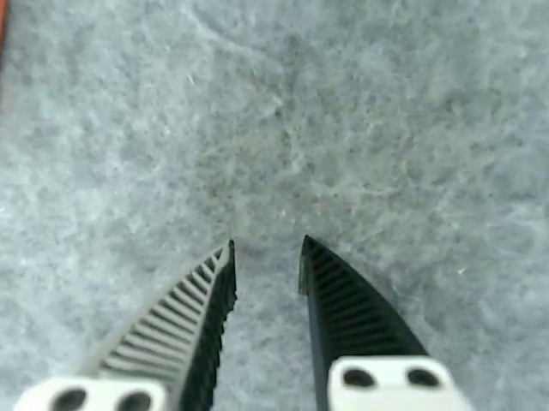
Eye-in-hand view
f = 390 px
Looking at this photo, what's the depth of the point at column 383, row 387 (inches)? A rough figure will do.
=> 3 in.
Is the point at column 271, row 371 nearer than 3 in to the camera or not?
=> Nope.
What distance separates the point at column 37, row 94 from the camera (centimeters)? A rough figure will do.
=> 12 cm.
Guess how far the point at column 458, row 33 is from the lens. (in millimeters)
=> 112 mm.
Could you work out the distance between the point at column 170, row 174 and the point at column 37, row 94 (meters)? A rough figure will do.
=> 0.05 m.
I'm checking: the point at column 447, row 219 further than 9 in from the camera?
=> Nope.
